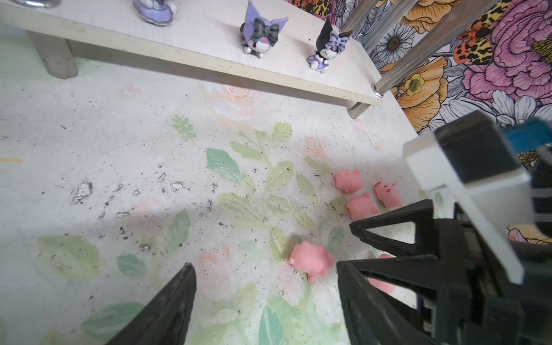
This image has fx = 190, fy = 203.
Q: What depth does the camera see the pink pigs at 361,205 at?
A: Approximately 27.7 cm
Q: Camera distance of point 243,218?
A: Approximately 21.2 cm
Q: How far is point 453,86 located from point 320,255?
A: Approximately 68.8 cm
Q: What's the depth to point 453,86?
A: Approximately 57.4 cm
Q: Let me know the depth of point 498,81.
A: Approximately 50.2 cm
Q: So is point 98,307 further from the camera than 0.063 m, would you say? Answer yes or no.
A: Yes
